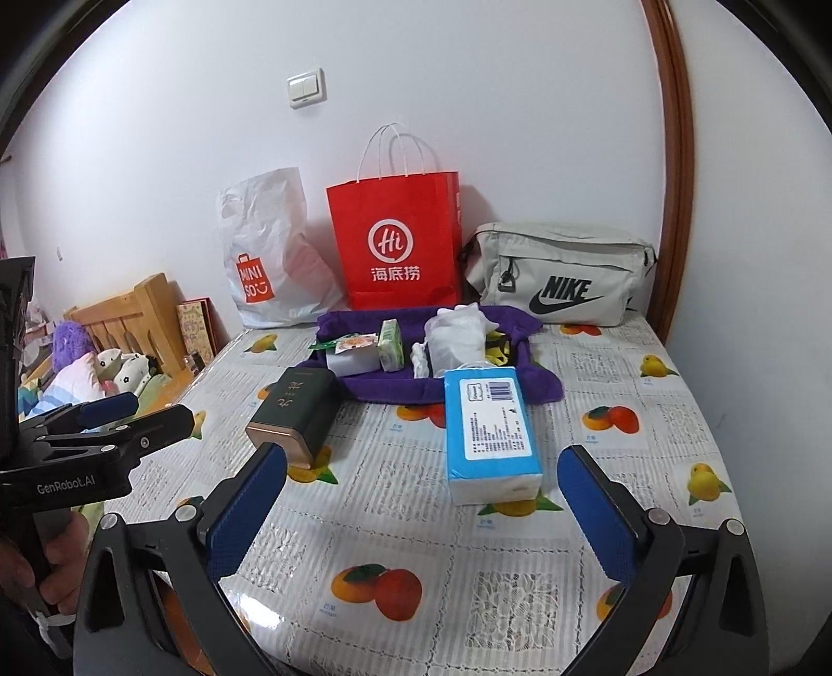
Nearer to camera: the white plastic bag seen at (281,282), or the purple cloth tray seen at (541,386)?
The purple cloth tray.
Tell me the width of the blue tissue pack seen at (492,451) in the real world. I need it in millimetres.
87 millimetres.
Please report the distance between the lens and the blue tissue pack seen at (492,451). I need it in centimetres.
28.9 centimetres.
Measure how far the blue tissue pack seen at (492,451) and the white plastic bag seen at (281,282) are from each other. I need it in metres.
0.488 metres.
